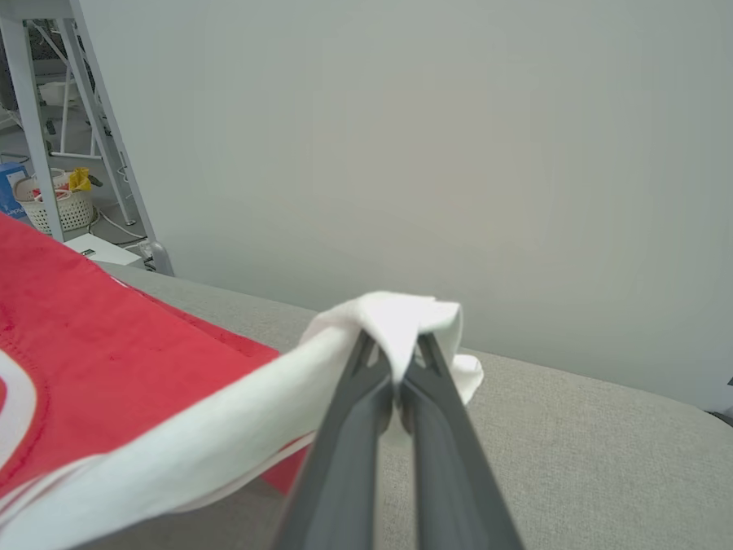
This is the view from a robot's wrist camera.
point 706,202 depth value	45.6 cm
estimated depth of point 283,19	55.9 cm
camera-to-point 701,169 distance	44.2 cm
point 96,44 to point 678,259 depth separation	22.2 cm
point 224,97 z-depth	67.0 cm
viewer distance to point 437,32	48.7 cm
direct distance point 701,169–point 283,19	57.1 cm
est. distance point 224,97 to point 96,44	28.7 cm
